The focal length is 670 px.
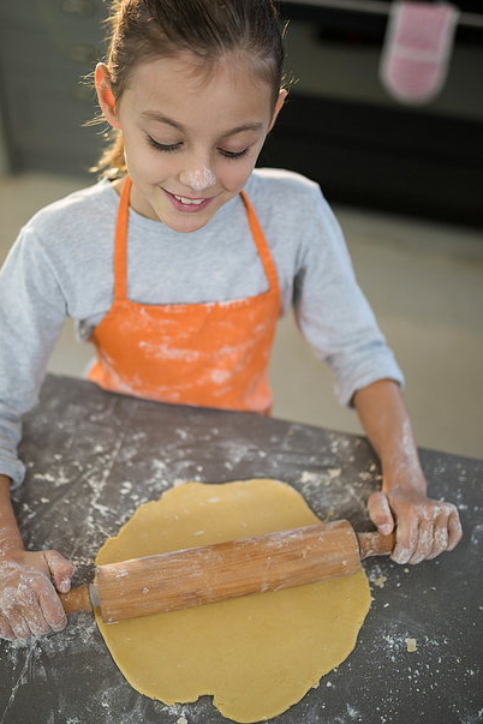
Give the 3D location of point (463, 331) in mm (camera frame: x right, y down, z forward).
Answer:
(783, -107, 2389)

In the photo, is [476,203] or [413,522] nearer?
[413,522]

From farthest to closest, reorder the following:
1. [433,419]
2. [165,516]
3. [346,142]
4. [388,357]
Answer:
[346,142] → [433,419] → [388,357] → [165,516]

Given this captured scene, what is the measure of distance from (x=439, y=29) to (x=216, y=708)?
6.99 feet

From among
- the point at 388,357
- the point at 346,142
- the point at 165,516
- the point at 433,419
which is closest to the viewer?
the point at 165,516

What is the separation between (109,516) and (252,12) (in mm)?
661

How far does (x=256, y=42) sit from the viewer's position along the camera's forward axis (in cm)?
78

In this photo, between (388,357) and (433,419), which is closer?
(388,357)

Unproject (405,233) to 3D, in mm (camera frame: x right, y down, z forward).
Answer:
(672, -528, 2748)

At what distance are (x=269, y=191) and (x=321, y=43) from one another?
5.01 feet

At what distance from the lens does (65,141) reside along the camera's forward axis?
2758 mm

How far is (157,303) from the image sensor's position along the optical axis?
104cm

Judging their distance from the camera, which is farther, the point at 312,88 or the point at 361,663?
the point at 312,88

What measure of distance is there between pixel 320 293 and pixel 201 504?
1.30 feet

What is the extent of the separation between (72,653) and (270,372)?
59.9 inches

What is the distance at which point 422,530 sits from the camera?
2.87ft

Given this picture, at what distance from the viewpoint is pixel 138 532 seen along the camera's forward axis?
34.9 inches

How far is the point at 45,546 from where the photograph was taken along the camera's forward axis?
2.82ft

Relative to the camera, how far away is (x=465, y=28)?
2.18m

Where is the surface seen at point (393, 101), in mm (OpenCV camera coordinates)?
(552, -948, 2418)

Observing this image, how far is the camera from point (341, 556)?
836 millimetres

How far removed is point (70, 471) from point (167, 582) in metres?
0.24

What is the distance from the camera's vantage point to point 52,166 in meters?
2.89
